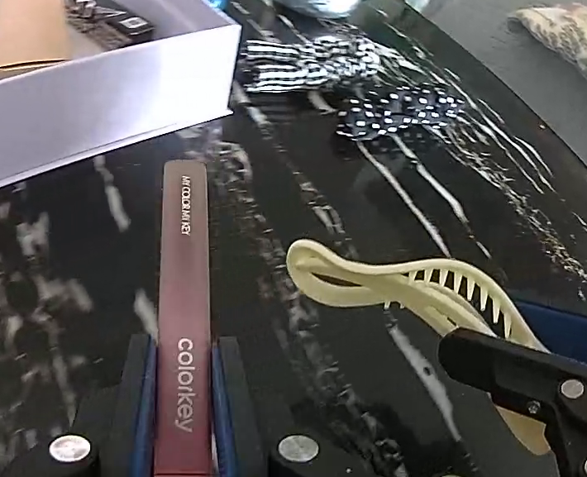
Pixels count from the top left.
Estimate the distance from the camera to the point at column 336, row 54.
32.3 centimetres
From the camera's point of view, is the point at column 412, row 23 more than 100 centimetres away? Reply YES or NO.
NO
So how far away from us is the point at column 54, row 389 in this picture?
16.6 centimetres
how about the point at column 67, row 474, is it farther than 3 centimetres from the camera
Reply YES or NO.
YES
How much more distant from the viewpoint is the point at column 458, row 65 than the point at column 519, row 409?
28.0 centimetres
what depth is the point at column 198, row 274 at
13.2 centimetres
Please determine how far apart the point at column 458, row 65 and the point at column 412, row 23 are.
7.2 centimetres
